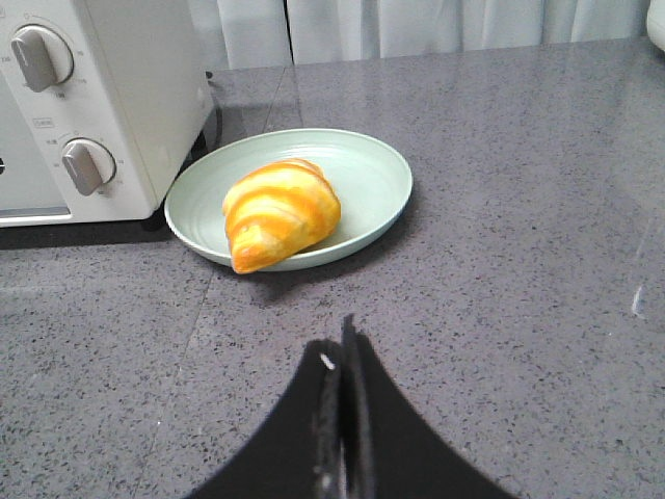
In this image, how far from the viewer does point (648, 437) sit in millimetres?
243

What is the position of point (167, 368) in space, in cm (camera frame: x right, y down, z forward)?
(-9.5, 7.7, 30.4)

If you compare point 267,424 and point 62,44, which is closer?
point 267,424

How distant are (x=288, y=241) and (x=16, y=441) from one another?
182 millimetres

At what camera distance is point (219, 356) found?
1.009ft

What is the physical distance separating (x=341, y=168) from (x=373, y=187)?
45mm

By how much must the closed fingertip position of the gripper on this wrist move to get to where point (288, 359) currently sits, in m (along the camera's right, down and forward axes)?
(-0.027, 0.040, 0.184)

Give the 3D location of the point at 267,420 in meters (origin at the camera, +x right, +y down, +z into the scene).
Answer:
(-0.010, 0.029, 0.081)

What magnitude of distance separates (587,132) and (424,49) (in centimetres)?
29.1

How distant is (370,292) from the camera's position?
33.9 cm

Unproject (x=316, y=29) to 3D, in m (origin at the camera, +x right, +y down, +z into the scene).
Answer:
(-0.017, -0.280, 0.694)

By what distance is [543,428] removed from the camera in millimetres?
252

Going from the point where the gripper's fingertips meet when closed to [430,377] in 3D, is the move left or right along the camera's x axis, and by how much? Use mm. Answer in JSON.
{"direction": "right", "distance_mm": 53}

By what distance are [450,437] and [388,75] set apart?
509 millimetres

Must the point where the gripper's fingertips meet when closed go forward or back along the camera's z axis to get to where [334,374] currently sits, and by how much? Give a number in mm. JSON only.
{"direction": "back", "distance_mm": 22}

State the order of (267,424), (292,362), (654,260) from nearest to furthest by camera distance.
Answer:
(267,424) < (292,362) < (654,260)

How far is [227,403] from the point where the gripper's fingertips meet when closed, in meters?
0.183

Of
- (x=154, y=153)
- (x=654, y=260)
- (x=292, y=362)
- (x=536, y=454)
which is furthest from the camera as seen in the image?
(x=154, y=153)

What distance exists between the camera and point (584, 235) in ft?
1.198

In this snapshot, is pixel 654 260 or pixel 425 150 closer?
pixel 654 260

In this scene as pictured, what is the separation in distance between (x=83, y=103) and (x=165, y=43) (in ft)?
0.384

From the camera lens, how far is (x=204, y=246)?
15.01 inches

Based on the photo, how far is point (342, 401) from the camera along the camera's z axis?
97mm

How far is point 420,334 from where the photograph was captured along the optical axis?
306 millimetres

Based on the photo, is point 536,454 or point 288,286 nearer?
point 536,454

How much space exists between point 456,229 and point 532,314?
0.311ft

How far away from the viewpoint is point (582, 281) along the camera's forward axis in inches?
12.97
